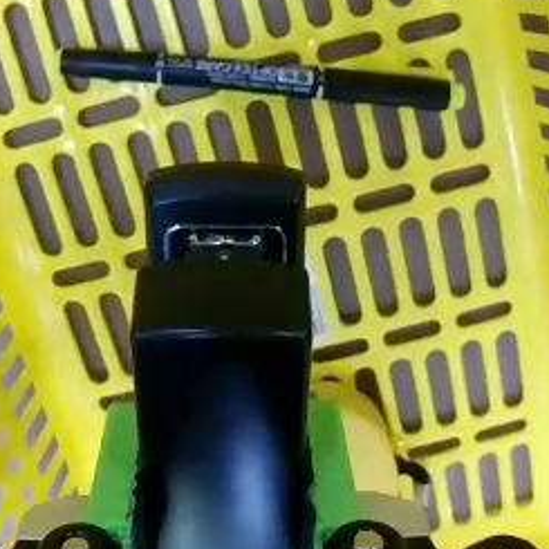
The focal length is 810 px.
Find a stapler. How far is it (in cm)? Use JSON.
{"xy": [220, 426], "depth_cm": 11.5}
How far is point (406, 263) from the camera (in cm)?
28.3
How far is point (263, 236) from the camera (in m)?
0.14
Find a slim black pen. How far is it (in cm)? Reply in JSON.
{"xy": [256, 75], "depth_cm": 25.6}
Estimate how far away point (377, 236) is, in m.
0.28
